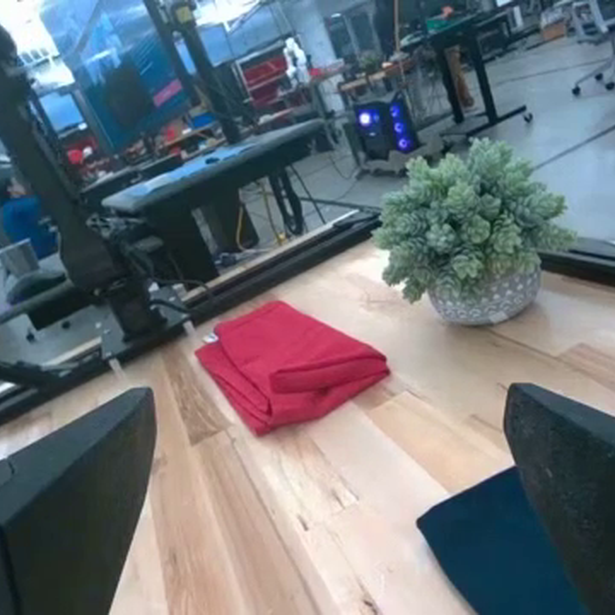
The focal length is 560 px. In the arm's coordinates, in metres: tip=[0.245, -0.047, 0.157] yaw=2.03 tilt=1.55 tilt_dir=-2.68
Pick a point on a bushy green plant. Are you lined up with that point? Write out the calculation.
Bushy green plant: pixel (465, 231)
Going straight down, the gripper lands: below the image
Offset right in the image ≈ 0.106 m
Offset up in the image ≈ 0.299 m
Image right, in the arm's axes = (cos(yaw), sin(yaw)) = (cos(2.03), sin(2.03)) = (-0.443, 0.896)
Image up, in the arm's axes = (-sin(yaw), cos(yaw)) = (-0.896, -0.443)
Move = offset right × image right + offset up × image up = 0.106 × (-0.443, 0.896) + 0.299 × (-0.896, -0.443) = (-0.315, -0.037) m
Target = tip + move = (0.245, -0.047) + (-0.315, -0.037) = (-0.070, -0.084) m
Length of the move = √((-0.315)² + (-0.037)²) = 0.317 m
Lined up (within 0.02 m)? 0.317 ≥ 0.02, so no
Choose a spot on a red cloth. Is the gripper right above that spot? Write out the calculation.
Red cloth: pixel (313, 364)
Going straight down, the gripper lands: below the image
Offset right in the image ≈ -0.034 m
Offset up in the image ≈ 0.324 m
Image right, in the arm's axes = (cos(yaw), sin(yaw)) = (cos(2.03), sin(2.03)) = (-0.443, 0.896)
Image up, in the arm's axes = (-sin(yaw), cos(yaw)) = (-0.896, -0.443)
Move = offset right × image right + offset up × image up = -0.034 × (-0.443, 0.896) + 0.324 × (-0.896, -0.443) = (-0.275, -0.174) m
Target = tip + move = (0.245, -0.047) + (-0.275, -0.174) = (-0.030, -0.221) m
Length of the move = √((-0.275)² + (-0.174)²) = 0.325 m
Lined up (within 0.02 m)? 0.325 ≥ 0.02, so no
